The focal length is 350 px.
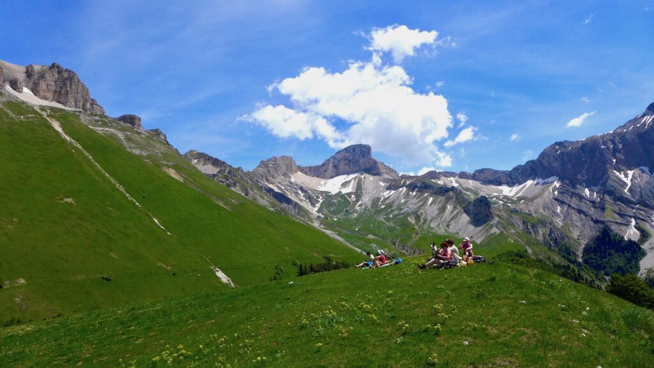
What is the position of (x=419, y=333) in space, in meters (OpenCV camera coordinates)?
(4.74, 7.68, 17.78)

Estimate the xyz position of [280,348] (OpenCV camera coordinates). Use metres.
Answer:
(-2.60, 9.23, 19.45)

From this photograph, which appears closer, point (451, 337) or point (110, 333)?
point (451, 337)

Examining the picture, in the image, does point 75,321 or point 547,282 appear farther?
point 75,321

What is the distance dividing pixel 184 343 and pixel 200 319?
752 centimetres

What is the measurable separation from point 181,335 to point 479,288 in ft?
74.0

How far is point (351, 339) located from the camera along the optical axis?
1867cm

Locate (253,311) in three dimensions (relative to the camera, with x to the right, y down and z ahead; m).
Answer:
(-6.50, 11.32, 30.78)

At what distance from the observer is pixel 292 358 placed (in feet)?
57.9

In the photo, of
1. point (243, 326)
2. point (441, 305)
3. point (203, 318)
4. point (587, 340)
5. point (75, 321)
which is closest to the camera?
point (587, 340)

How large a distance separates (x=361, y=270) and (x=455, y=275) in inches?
583

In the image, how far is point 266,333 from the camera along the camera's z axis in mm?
22953

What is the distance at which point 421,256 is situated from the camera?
50.2 m

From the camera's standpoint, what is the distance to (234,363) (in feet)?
60.4

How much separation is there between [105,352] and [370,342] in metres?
20.3

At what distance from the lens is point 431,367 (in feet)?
46.6

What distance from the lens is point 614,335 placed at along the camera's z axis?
16.2 metres

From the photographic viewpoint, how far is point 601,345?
1485 centimetres

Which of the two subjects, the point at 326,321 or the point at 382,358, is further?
the point at 326,321

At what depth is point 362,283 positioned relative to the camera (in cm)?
3397

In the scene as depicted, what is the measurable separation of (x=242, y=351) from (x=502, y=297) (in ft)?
52.4

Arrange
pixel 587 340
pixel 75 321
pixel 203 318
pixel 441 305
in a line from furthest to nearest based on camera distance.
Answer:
pixel 75 321 > pixel 203 318 > pixel 441 305 > pixel 587 340

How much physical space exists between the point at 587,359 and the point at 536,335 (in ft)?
7.38
